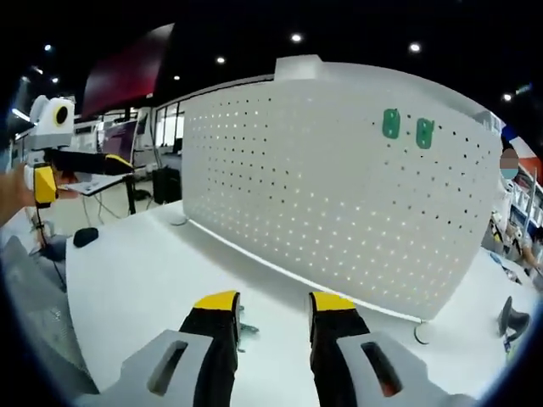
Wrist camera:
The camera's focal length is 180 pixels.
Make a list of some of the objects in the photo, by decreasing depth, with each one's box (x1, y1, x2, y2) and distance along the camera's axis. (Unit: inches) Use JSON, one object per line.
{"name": "black chair", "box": [172, 138, 183, 153], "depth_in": 97.8}
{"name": "white pegboard", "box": [182, 80, 501, 320], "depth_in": 9.1}
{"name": "green plastic hook", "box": [382, 109, 400, 139], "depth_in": 7.3}

